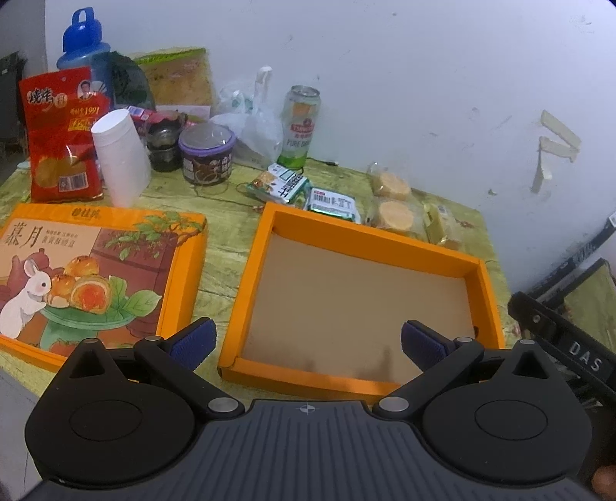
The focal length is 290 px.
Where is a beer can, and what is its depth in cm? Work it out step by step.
Location: (302, 127)
Endpoints: (281, 123), (314, 131)
Apparent span = sqrt((314 - 281)**2 + (131 - 123)**2) = 34 px
Real span ~ 6.2 cm
Distance = focal length * real span / apparent span = 290 * 6.2 / 34 = 52.9 cm
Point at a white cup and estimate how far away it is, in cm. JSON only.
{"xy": [119, 154], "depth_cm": 35.2}
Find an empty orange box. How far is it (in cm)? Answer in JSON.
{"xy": [266, 247], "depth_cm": 38.7}
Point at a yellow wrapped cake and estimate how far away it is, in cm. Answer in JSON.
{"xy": [441, 224], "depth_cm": 50.9}
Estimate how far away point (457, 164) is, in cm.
57.6
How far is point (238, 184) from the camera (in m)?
0.520
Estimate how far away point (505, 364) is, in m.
0.069
